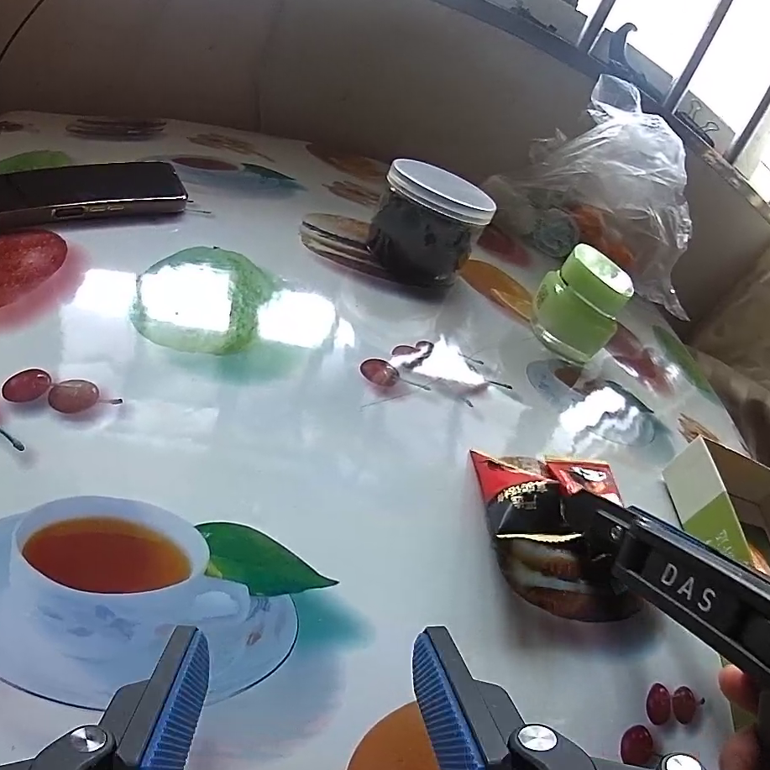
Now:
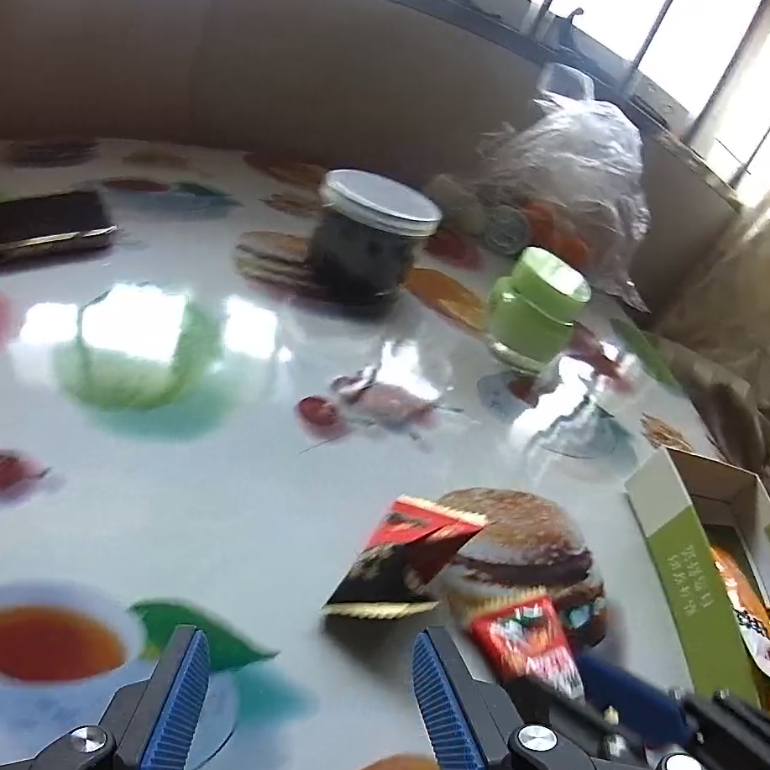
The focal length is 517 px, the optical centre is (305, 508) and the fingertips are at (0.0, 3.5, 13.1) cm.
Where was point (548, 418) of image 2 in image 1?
[594, 413]
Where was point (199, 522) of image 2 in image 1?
[264, 458]
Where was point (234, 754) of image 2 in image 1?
[289, 675]
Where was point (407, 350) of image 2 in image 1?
[461, 330]
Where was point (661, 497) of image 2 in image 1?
[696, 485]
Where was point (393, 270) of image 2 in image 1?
[449, 258]
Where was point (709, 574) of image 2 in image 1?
[741, 558]
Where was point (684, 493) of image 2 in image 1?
[719, 480]
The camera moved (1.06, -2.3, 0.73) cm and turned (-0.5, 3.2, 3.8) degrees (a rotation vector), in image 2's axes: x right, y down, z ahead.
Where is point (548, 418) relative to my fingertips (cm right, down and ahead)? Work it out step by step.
Match in image 1: (594, 413)
Lens distortion: too large to triangulate
Depth by eye ≈ 27.5 cm
Right of the camera ≈ 14.2 cm
Down from the camera ≈ -5.3 cm
Offset = (right, down, depth) − fingertips = (14.2, -5.3, 27.5) − (0.0, 3.5, 13.1) = (14.2, -8.8, 14.4) cm
Between the fingers? no
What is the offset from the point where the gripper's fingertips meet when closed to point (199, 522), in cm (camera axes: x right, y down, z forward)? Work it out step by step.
Match in image 1: (264, 458)
Lens distortion: small
Corrected for the turn = (264, 458) rotated by (0.5, -3.2, -3.8) degrees = (231, 457)
Disparity in y = 457 − 522 = -65 px
Pixels from centre = 457 − 508 = -51 px
Depth = (focal length × move down − pixels from centre × move ahead) ÷ disparity = (517 × (-2.3) − (-51) × 0.73) ÷ (-65) = (-1189.1 − (-37.23)) ÷ (-65) = -1151.87 ÷ (-65) = 17.7 cm
Right of the camera = (x − centre x) × depth ÷ focal length = (199 − 305) × 17.7 ÷ 517 = -3.6 cm
Down from the camera = (y − centre y) × depth ÷ focal length = (522 − 508) × 17.7 ÷ 517 = 0.5 cm
Offset = (right, down, depth) − fingertips = (-3.6, 0.5, 17.7) − (0.0, 3.5, 13.1) = (-3.6, -3.0, 4.6) cm
Between the fingers? no
